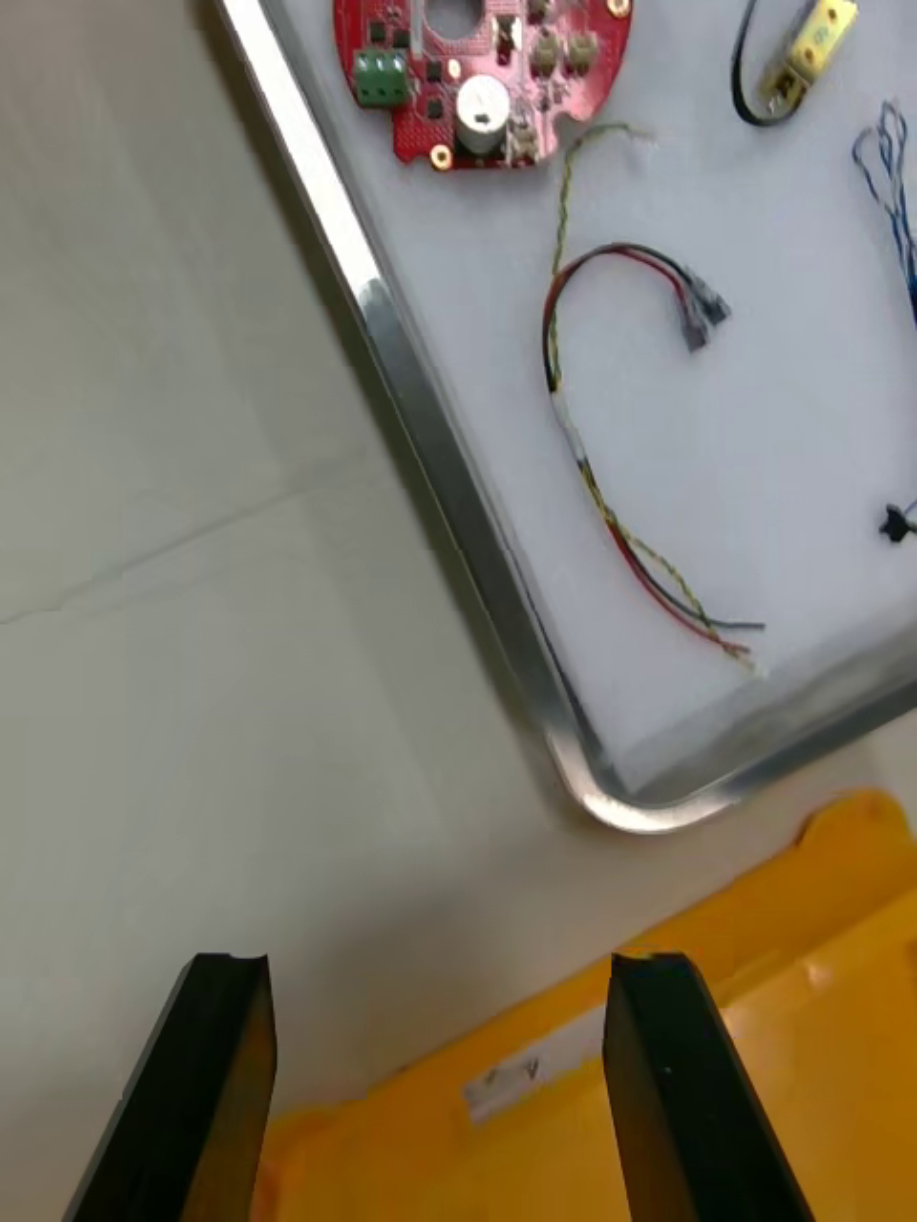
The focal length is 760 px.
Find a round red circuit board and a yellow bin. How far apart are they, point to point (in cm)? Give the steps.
Round red circuit board: pixel (488, 77), depth: about 22.5 cm
Yellow bin: pixel (805, 955), depth: about 25.3 cm
Difference across the image: about 29.9 cm
Depth difference = 25.3 - 22.5 = 2.8 cm
Distance = sqrt(difference across the image^2 + depth difference^2) = sqrt(29.9^2 + 2.8^2) = 30.0 cm
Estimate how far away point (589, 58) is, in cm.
22.6
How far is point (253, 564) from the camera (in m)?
0.254
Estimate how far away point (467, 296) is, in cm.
25.3
